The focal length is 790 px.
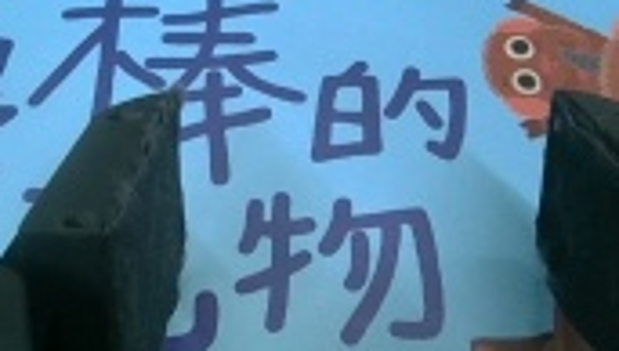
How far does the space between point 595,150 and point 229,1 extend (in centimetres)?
7.5

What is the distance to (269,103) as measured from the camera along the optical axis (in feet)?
0.41

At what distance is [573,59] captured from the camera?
0.419ft

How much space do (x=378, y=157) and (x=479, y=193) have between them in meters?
0.02

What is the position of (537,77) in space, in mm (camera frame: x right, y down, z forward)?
(37, -16, 126)

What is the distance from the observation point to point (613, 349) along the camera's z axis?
0.268ft

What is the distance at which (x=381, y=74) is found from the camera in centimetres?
12.7

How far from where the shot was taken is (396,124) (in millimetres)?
123

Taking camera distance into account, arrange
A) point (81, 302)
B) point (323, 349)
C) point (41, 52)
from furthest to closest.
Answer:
point (41, 52) → point (323, 349) → point (81, 302)

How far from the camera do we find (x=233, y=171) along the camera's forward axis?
12.0 centimetres

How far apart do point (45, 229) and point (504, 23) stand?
92mm

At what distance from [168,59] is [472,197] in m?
0.05

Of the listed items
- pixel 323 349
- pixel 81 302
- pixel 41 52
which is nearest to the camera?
pixel 81 302

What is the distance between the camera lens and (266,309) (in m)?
0.11

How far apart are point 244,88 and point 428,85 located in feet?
0.10

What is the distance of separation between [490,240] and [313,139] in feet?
0.10

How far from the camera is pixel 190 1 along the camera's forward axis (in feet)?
0.45

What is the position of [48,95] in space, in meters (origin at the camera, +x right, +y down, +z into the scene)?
(-0.043, -0.013, 0.128)

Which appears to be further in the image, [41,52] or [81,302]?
[41,52]

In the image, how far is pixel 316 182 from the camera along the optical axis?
0.12 metres

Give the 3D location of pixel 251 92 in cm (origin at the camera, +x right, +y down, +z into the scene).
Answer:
(-0.9, -1.4, 12.7)

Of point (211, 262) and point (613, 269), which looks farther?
point (211, 262)

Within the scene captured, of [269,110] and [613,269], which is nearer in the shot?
[613,269]
